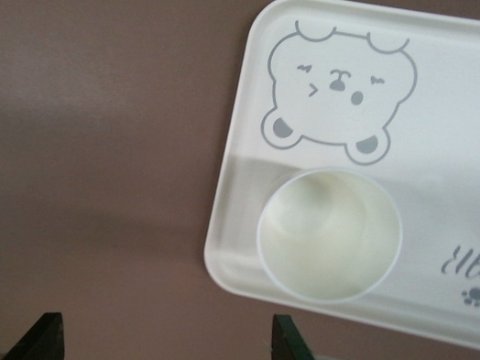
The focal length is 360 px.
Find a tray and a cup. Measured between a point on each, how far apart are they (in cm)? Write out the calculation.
Tray: at (443, 95), depth ≈ 24.7 cm
Cup: at (329, 235), depth ≈ 27.3 cm
Offset across the image ≈ 12.3 cm
Depth offset = 27.3 - 24.7 = 2.6 cm
Straight-line distance = √(offset across the image² + depth offset²) = √(12.3² + 2.6²) = 12.6 cm
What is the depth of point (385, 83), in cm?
25.0
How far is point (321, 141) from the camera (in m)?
0.262
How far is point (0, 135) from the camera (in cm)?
29.7
